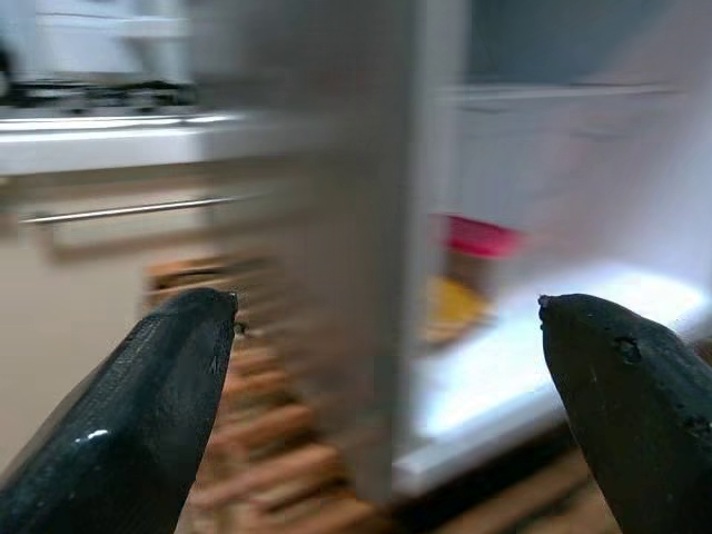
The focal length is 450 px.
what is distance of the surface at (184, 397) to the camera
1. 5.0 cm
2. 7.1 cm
2
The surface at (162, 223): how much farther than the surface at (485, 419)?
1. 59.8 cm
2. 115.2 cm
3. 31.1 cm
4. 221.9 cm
3
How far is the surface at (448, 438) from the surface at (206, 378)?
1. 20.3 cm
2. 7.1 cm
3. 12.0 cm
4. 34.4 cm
1
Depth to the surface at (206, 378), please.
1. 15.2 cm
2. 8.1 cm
2
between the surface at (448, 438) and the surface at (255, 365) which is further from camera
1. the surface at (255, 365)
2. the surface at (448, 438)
1
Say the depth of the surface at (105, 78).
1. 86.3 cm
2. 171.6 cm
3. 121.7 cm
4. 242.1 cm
1
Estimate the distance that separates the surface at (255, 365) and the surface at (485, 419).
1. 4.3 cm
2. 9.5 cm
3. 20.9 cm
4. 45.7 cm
3
